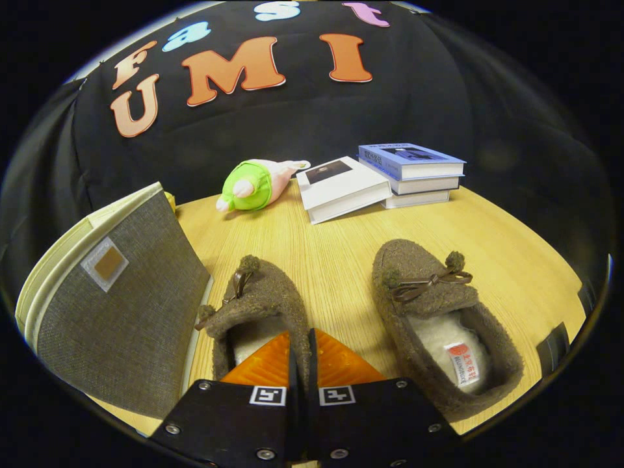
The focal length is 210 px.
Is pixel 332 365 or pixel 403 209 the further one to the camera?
pixel 403 209

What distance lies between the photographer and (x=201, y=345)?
17.9 centimetres

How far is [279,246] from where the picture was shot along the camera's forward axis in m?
0.338

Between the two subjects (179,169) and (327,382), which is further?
(179,169)

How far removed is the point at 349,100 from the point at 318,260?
0.664 m

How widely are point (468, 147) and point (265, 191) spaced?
32.99 inches

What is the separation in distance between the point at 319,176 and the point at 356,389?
0.497 meters

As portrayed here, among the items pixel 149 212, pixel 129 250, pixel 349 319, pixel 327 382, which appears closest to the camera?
pixel 327 382

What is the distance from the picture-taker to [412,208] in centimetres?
37.8

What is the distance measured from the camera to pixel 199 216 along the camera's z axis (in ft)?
1.778

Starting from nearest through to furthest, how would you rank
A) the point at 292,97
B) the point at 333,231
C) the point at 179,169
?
the point at 333,231 < the point at 292,97 < the point at 179,169

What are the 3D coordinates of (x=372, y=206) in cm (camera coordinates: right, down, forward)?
(12.1, -6.4, 41.1)

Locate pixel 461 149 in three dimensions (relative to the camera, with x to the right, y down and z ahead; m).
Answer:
(0.617, -0.405, 0.651)

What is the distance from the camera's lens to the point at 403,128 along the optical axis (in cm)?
66.0

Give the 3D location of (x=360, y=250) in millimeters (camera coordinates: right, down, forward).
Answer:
(68, 26, 293)

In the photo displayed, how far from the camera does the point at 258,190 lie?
42.2 centimetres

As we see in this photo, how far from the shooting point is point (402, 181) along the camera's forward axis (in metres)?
0.345

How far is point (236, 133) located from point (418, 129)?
26.78 inches

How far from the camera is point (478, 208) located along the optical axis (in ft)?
1.104

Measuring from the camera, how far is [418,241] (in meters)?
0.285

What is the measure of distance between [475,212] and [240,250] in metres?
0.447

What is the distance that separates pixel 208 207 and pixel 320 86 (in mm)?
597

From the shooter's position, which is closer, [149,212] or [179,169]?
[149,212]
